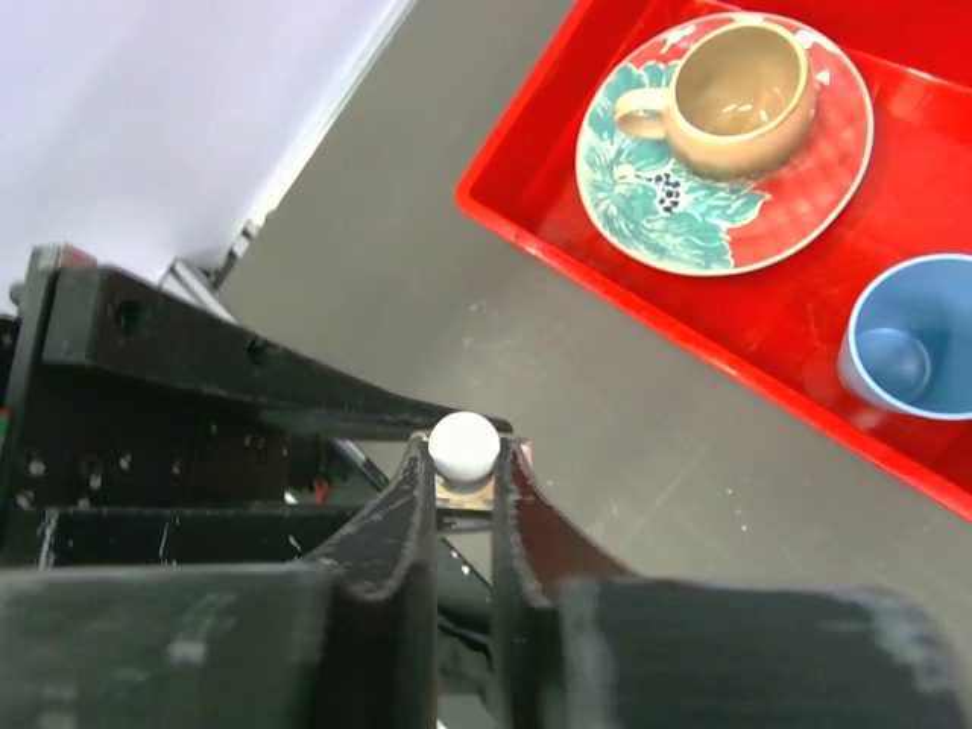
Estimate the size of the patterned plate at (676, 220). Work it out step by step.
Real size ≈ 21.6 cm
Edges: (620, 249), (828, 40)
Apparent size = √((828 − 620)² + (249 − 40)²) = 295 px
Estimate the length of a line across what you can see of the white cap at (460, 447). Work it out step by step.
Real size ≈ 1.5 cm
Edges: (429, 447), (498, 447)
Apparent size = 498 − 429 = 69 px
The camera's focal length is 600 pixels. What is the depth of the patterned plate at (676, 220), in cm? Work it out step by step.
Distance = focal length × real size ÷ apparent size = 600 × 21.6 ÷ 295 = 43.9 cm
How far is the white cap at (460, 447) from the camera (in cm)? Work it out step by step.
Distance = focal length × real size ÷ apparent size = 600 × 1.5 ÷ 69 = 13.0 cm
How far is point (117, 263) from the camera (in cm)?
65.8
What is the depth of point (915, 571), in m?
0.404
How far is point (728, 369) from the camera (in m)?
0.397
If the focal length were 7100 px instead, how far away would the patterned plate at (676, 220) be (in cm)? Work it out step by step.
Distance = focal length × real size ÷ apparent size = 7100 × 21.6 ÷ 295 = 519.9 cm
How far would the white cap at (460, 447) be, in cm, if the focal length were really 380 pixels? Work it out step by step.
Distance = focal length × real size ÷ apparent size = 380 × 1.5 ÷ 69 = 8.3 cm
